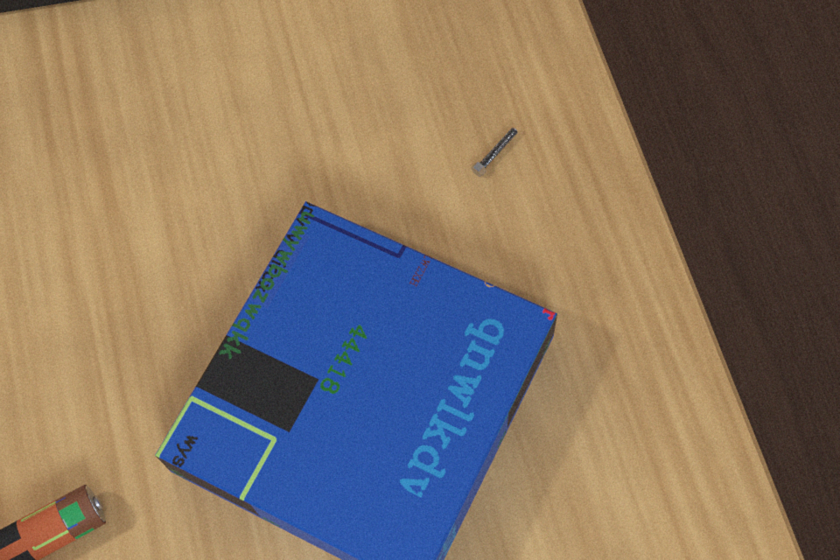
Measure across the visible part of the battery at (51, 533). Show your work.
Real span ≈ 1.4 cm
Opposite edges: (38, 508), (59, 548)
Span in the image = sqrt((59 - 38)^2 + (548 - 508)^2) = 45 px
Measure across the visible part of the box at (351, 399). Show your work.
Real span ≈ 9.9 cm
Opposite edges: (287, 531), (424, 253)
Span in the image = sqrt((424 - 287)^2 + (531 - 253)^2) = 310 px
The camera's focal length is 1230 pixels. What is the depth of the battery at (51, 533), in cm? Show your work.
Distance = focal length * real span / span in the image = 1230 * 1.4 / 45 = 38.3 cm
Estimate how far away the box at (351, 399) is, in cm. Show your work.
Distance = focal length * real span / span in the image = 1230 * 9.9 / 310 = 39.3 cm
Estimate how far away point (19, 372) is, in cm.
41.9
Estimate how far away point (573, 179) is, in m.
0.438
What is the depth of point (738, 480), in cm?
39.4
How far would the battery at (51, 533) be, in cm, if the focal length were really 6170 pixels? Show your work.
Distance = focal length * real span / span in the image = 6170 * 1.4 / 45 = 192.0 cm
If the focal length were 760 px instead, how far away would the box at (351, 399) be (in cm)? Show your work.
Distance = focal length * real span / span in the image = 760 * 9.9 / 310 = 24.3 cm
